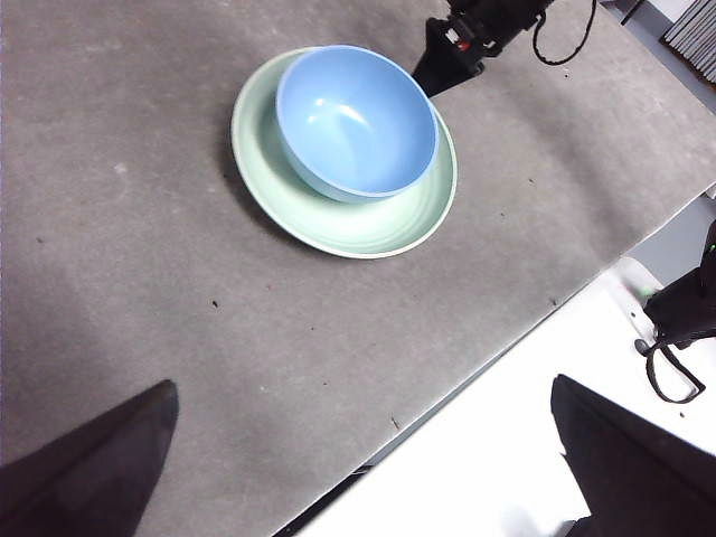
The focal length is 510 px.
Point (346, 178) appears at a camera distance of 18.5 in.
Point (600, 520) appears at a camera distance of 4.0 in.
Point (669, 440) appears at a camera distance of 3.5 in.
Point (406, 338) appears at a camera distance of 16.4 in.
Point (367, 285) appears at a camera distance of 16.9 in.
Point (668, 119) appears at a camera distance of 31.2 in.
